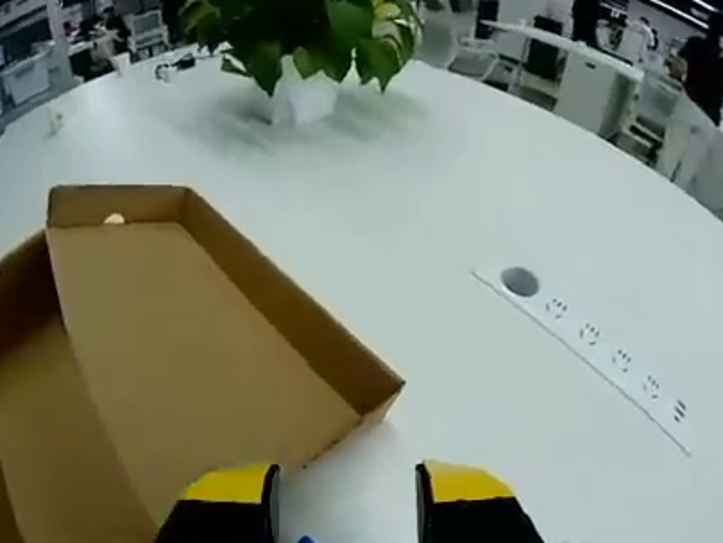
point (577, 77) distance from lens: 2228 mm
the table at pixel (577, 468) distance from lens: 215 mm
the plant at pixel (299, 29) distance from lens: 437 mm
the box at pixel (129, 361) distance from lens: 186 mm
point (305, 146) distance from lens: 531 mm
